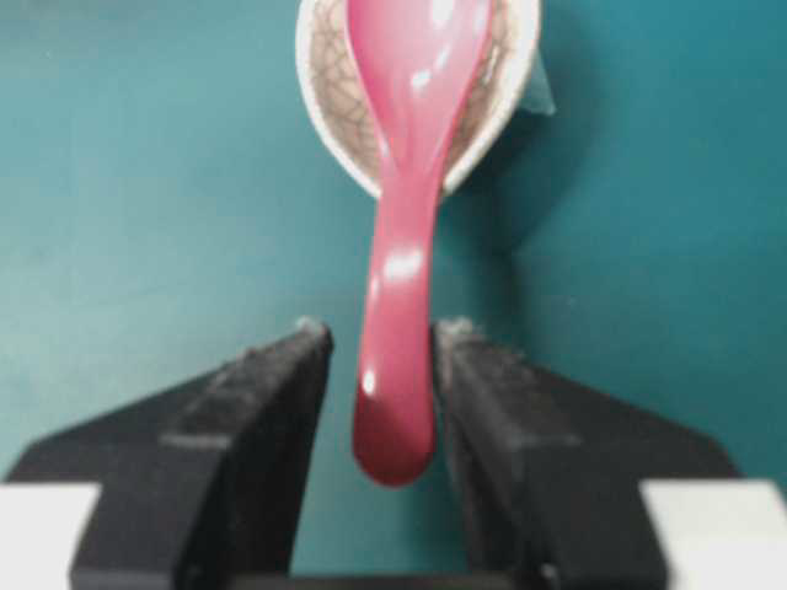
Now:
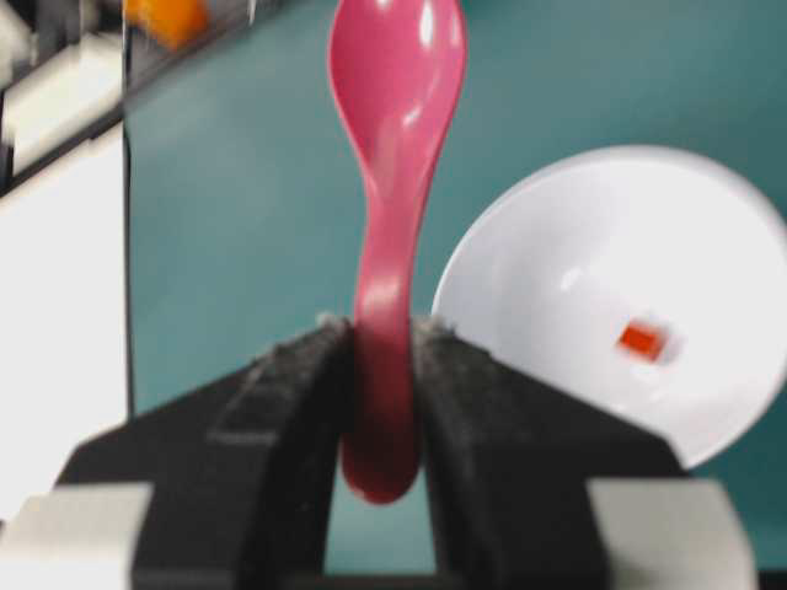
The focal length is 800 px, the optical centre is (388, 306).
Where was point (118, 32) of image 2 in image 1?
out of view
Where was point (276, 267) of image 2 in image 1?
out of view
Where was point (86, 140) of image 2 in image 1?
out of view
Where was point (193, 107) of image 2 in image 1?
out of view
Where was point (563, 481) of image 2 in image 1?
on the gripper
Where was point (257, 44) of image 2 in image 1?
out of view
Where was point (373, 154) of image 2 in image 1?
moved
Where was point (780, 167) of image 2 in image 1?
out of view
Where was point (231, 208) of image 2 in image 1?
out of view
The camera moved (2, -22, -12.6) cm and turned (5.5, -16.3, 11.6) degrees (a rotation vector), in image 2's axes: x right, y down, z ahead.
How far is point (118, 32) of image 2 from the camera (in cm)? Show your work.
Match in image 1: out of view, so can't triangulate
Depth by eye: about 77.2 cm
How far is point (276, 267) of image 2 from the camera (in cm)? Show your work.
Match in image 1: out of view, so can't triangulate
Depth by eye: about 52.6 cm
